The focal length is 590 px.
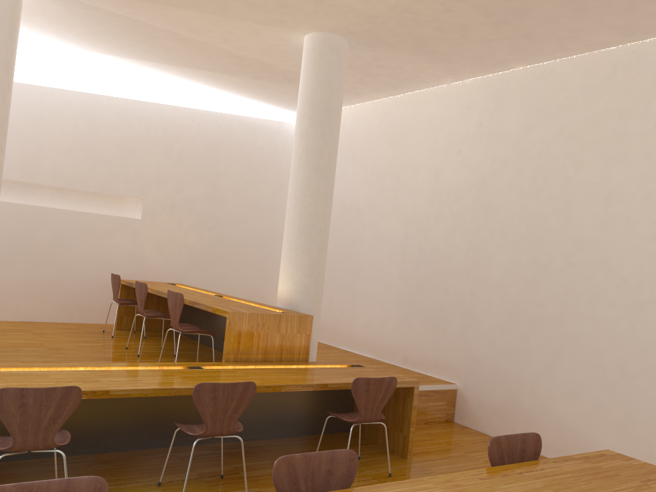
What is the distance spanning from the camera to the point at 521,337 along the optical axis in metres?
5.33

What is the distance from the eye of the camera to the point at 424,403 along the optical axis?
18.5 ft

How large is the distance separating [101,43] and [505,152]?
14.8 feet

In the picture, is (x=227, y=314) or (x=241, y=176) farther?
(x=241, y=176)

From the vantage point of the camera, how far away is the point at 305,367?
4.60 metres

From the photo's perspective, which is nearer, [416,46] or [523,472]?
[523,472]

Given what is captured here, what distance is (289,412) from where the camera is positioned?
4.78 m

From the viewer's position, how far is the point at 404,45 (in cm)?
552

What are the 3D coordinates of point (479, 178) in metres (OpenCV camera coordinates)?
(1.51, -0.67, 5.94)

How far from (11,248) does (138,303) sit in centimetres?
222

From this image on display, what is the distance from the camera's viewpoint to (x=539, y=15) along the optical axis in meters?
4.54

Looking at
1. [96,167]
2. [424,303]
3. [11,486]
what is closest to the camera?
[11,486]

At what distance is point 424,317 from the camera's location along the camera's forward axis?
20.9 ft

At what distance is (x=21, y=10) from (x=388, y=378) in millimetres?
4582

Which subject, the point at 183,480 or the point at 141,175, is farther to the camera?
the point at 141,175

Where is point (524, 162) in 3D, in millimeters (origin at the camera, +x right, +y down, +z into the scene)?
(1816, -773, 5505)

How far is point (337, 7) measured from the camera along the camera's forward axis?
4955 millimetres

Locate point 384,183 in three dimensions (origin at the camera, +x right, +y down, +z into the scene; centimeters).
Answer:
(68, -76, 719)

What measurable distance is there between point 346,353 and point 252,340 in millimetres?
2702

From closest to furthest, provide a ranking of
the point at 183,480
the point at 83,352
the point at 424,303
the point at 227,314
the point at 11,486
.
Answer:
the point at 11,486, the point at 183,480, the point at 227,314, the point at 83,352, the point at 424,303

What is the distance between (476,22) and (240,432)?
376 cm

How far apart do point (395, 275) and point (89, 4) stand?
4189 mm

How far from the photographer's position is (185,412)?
4288 millimetres
